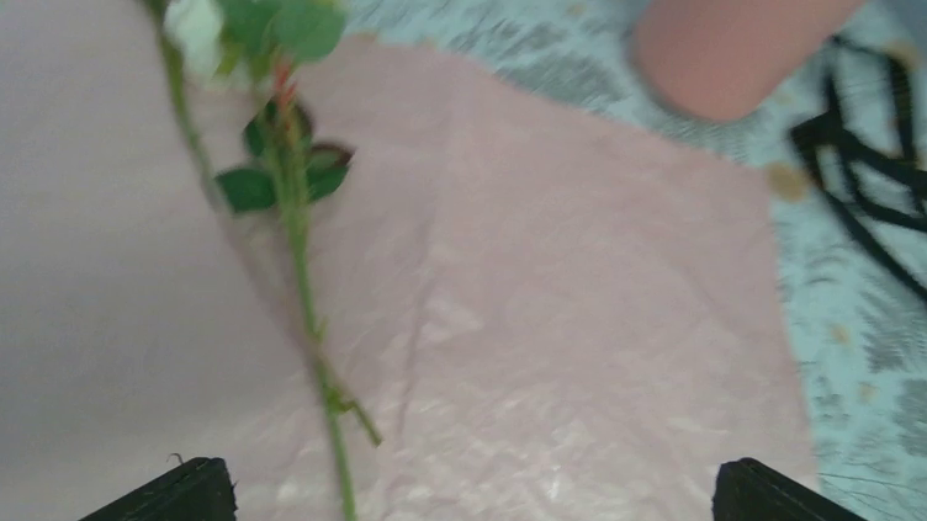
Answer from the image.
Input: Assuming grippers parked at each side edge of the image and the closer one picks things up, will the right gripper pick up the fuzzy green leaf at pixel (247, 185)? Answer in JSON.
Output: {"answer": "no"}
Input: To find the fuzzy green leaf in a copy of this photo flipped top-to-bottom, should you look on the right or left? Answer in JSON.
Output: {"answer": "left"}
